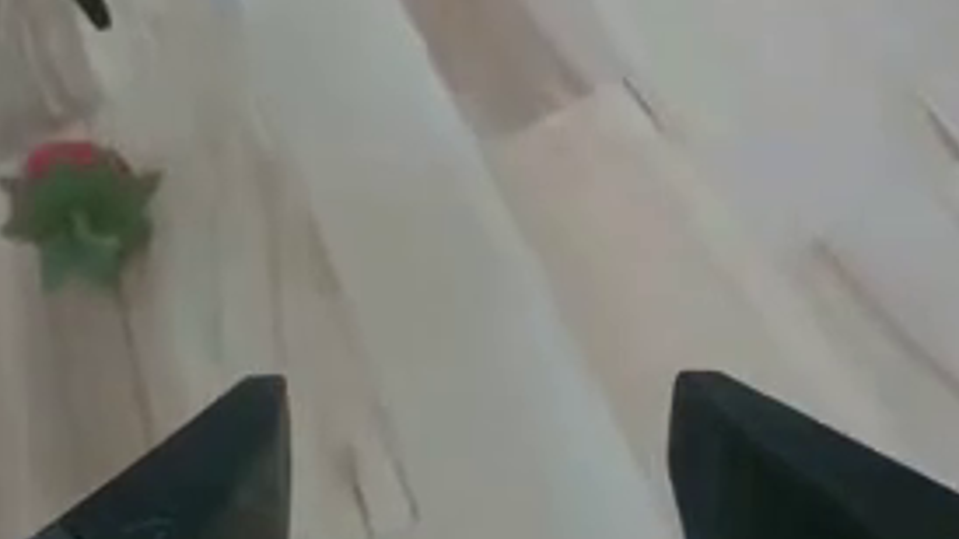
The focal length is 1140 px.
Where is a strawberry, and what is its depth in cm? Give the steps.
Pixel: (82, 204)
Endpoints: (12, 215), (148, 215)
Size in pixels = 148 - 12 = 136 px
Physical size ≈ 3.4 cm
Distance = focal length · physical size / size in pixels = 1140 · 3.4 / 136 = 28.5 cm
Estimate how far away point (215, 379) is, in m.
0.269
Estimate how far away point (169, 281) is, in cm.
29.2
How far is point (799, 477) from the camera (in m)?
0.080
